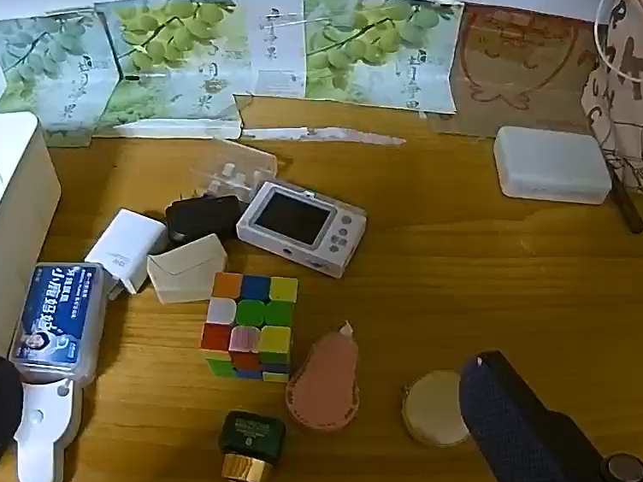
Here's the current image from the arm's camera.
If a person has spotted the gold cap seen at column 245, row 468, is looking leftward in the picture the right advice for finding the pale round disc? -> no
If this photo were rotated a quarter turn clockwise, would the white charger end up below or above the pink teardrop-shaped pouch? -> above
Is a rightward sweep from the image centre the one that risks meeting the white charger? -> no
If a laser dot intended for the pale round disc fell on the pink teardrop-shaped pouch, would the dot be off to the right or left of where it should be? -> left
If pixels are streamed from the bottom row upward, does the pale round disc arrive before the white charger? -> yes
